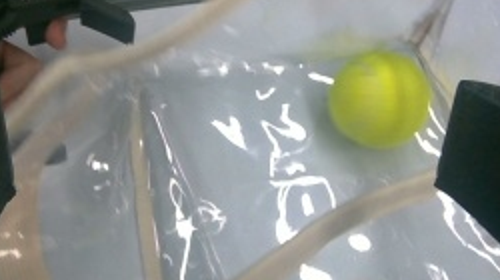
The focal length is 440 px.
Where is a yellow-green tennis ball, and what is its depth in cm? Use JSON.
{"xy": [381, 93], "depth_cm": 28.2}
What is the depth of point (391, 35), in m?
0.37
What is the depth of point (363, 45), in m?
0.37
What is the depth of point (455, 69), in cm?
34.9
